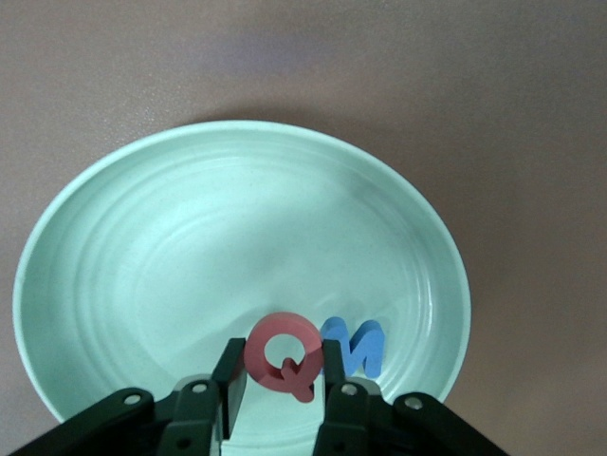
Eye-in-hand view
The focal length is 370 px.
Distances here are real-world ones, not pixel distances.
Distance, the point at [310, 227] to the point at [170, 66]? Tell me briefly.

It comes to 3.5 inches.

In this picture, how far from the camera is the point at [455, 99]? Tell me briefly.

Estimated at 6.2 inches.

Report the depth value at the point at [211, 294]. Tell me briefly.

Somewhere near 7.1 inches.

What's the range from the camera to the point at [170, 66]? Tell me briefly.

Looks like 5.8 inches.

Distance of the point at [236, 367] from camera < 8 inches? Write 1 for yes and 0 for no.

1

